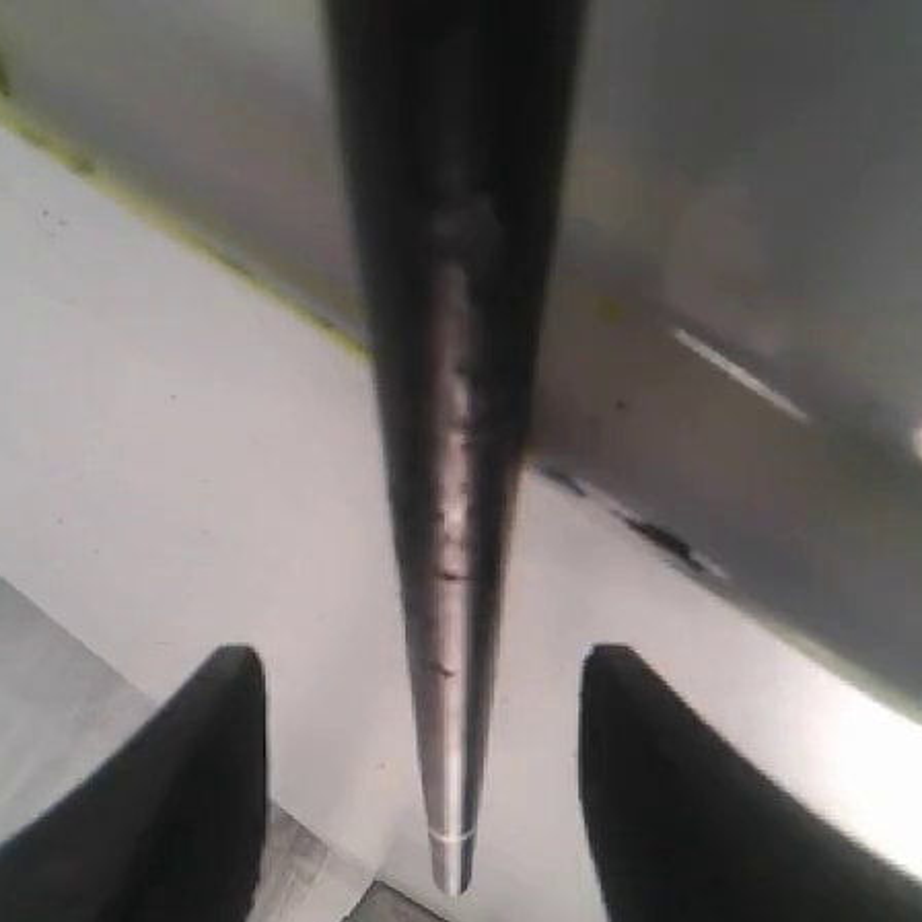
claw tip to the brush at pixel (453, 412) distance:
1.9 in
